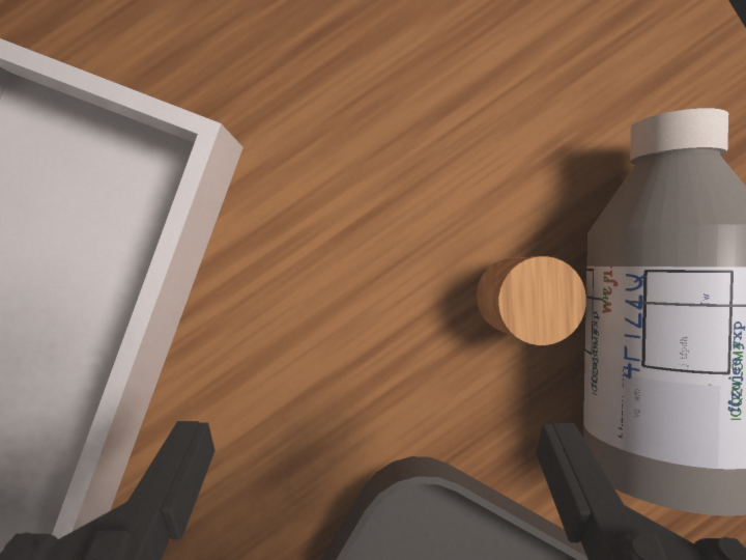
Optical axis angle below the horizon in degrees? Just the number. 87
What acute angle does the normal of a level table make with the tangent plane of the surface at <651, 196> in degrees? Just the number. 30
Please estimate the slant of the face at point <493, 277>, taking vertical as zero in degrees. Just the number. 0
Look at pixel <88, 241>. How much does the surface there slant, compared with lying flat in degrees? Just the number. 0
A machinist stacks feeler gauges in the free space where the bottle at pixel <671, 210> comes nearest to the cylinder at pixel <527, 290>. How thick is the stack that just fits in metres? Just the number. 0.004
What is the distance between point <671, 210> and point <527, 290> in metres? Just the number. 0.052
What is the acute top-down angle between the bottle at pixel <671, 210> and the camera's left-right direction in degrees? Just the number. 90
